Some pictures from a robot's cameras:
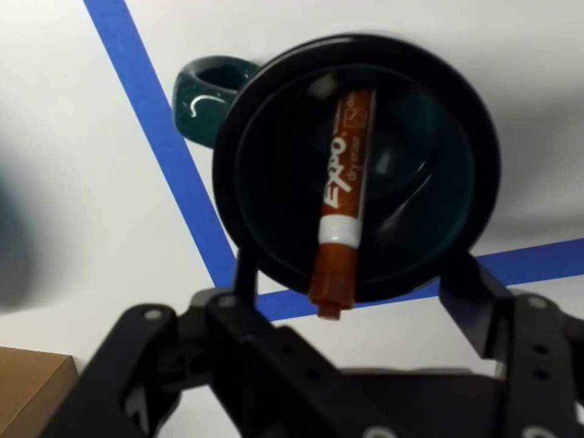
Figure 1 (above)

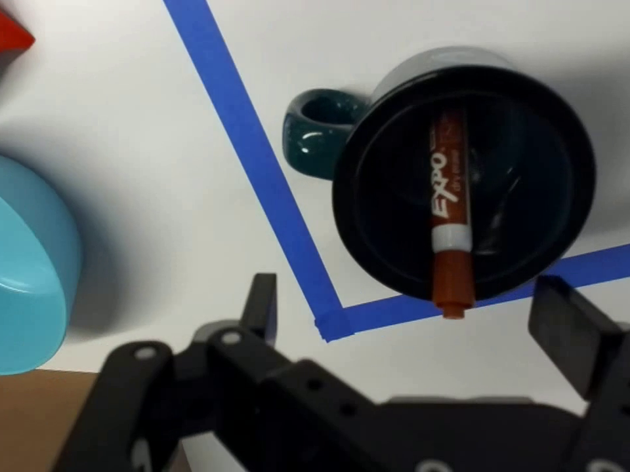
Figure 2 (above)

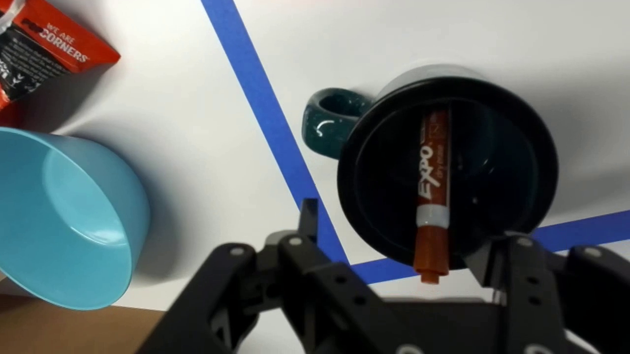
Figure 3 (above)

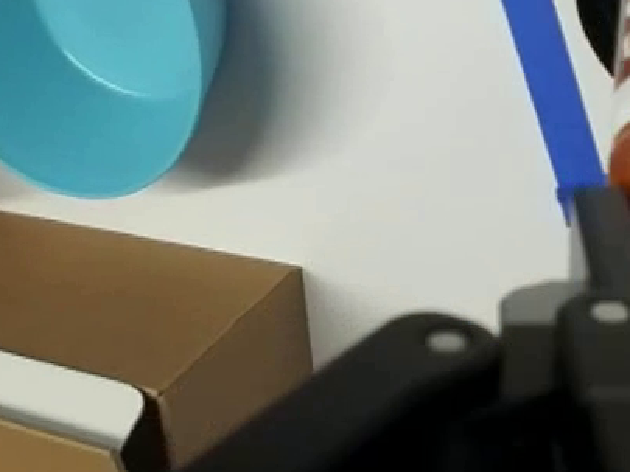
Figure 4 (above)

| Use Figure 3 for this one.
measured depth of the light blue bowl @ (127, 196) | 30.0 cm |
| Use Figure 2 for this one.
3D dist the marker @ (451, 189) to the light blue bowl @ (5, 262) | 35.1 cm |
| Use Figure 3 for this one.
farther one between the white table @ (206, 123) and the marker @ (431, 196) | the white table |
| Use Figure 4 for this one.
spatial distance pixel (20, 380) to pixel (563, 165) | 26.8 cm |
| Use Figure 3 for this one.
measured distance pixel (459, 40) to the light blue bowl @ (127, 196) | 27.8 cm |
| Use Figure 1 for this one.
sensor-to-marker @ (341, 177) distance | 18.2 cm |
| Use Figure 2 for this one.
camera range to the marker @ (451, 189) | 21.7 cm |
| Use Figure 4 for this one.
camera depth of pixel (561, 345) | 12.3 cm |
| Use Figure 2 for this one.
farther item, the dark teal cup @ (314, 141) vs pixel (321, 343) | pixel (321, 343) |
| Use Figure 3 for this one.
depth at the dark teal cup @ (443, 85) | 16.2 cm |
